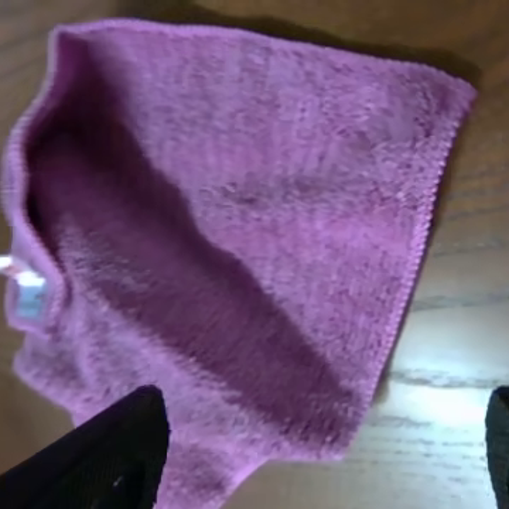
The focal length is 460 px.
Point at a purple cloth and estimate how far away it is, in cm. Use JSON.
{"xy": [226, 154], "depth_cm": 17.5}
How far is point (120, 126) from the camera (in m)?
0.199
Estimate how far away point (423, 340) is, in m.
0.162
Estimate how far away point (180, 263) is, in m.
0.191
